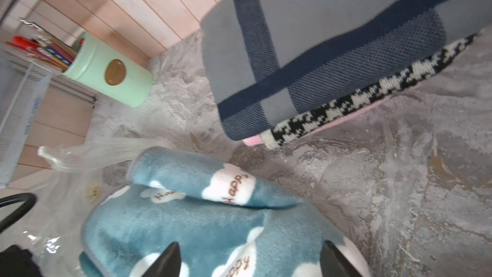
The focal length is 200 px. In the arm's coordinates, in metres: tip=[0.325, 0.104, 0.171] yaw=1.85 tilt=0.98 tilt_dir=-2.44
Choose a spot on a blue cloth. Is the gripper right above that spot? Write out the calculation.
Blue cloth: at (250, 234)
Going straight down, the gripper lands at: (310, 243)
Gap right in the picture ~ -0.059 m
Gap up in the picture ~ 0.006 m
Picture right, in the arm's axes = (cos(yaw), sin(yaw)) = (cos(1.85), sin(1.85)) = (-0.276, 0.961)
Picture up, in the arm's axes = (-sin(yaw), cos(yaw)) = (-0.961, -0.276)
Move = gap right * picture right + gap up * picture up = -0.059 * (-0.276, 0.961) + 0.006 * (-0.961, -0.276) = (0.011, -0.058) m
New position = tip + move = (0.325, 0.104) + (0.011, -0.058) = (0.336, 0.046) m
Length of the move = sqrt(0.011**2 + (-0.058)**2) = 0.059 m
Lined up (within 0.02 m)? 0.059 >= 0.02, so no
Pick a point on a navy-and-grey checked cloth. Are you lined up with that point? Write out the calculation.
Navy-and-grey checked cloth: at (325, 24)
Going straight down, the gripper lands at: (310, 243)
Gap right in the picture ~ 0.040 m
Gap up in the picture ~ 0.184 m
Picture right, in the arm's axes = (cos(yaw), sin(yaw)) = (cos(1.85), sin(1.85)) = (-0.276, 0.961)
Picture up, in the arm's axes = (-sin(yaw), cos(yaw)) = (-0.961, -0.276)
Move = gap right * picture right + gap up * picture up = 0.040 * (-0.276, 0.961) + 0.184 * (-0.961, -0.276) = (-0.188, -0.012) m
New position = tip + move = (0.325, 0.104) + (-0.188, -0.012) = (0.137, 0.092) m
Length of the move = sqrt((-0.188)**2 + (-0.012)**2) = 0.188 m
Lined up (within 0.02 m)? 0.188 >= 0.02, so no
